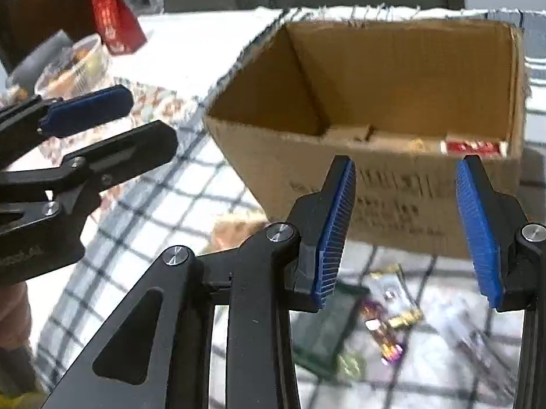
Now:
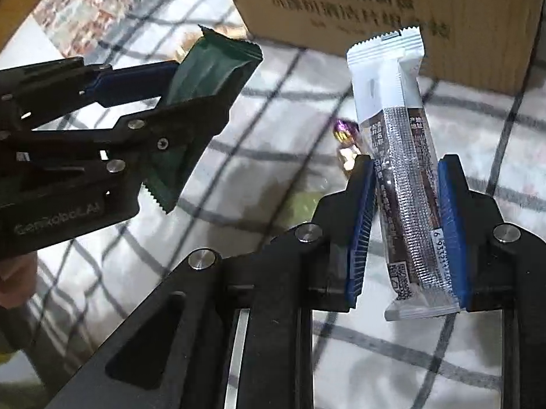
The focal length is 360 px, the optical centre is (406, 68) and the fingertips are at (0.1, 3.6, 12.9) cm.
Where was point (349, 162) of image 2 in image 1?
[375, 331]
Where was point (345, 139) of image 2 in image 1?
[369, 314]
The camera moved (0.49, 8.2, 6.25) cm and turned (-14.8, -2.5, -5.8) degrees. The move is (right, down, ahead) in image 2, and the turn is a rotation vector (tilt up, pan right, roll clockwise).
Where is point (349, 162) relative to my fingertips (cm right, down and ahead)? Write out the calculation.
Same point in image 1: (375, 331)
Lens distortion: too large to triangulate
Estimated depth ≈ 21.0 cm
Right of the camera ≈ -3.4 cm
Down from the camera ≈ 5.7 cm
Offset = (right, down, depth) - fingertips = (-3.4, 5.7, 21.0) - (0.1, 3.6, 12.9) = (-3.5, 2.1, 8.1) cm
Is that point where the fingertips would close? no
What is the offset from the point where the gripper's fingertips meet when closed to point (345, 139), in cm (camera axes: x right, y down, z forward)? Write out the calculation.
Same point in image 1: (369, 314)
Lens distortion: too large to triangulate
Estimated depth ≈ 21.7 cm
Right of the camera ≈ -3.8 cm
Down from the camera ≈ 4.4 cm
Offset = (right, down, depth) - fingertips = (-3.8, 4.4, 21.7) - (0.1, 3.6, 12.9) = (-3.9, 0.8, 8.8) cm
Is that point where the fingertips would close? no
